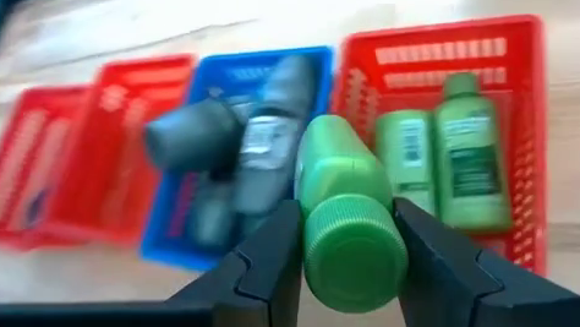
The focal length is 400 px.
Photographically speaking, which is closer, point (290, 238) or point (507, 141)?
point (290, 238)

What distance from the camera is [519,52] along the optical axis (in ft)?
0.71

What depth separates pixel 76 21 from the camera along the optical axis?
0.54 meters

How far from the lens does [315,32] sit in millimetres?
342

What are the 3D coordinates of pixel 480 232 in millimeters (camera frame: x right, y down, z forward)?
(105, 38, 213)

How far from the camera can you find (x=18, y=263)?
16.54 inches

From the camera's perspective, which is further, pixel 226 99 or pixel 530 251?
pixel 226 99

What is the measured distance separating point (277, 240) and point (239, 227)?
197 millimetres

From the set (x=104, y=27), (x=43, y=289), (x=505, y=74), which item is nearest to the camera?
(x=505, y=74)

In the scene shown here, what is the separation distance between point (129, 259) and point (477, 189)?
0.29m

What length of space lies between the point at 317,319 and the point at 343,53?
17.1 centimetres

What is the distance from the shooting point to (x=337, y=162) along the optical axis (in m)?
0.10

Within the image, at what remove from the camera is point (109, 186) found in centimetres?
37.3

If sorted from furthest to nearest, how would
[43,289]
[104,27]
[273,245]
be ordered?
[104,27] → [43,289] → [273,245]

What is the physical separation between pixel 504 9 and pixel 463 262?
0.27 metres

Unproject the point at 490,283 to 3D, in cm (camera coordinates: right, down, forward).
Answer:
(3.1, 1.9, 6.0)

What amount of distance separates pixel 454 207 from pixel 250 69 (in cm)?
17.4

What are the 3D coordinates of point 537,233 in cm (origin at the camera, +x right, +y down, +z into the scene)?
(10.9, 3.1, 16.8)

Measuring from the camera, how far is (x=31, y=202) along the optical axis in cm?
41.7

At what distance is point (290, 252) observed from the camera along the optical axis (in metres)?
0.08

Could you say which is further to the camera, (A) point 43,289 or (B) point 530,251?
(A) point 43,289

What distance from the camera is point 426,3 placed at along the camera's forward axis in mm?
299

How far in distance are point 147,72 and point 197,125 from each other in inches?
5.51
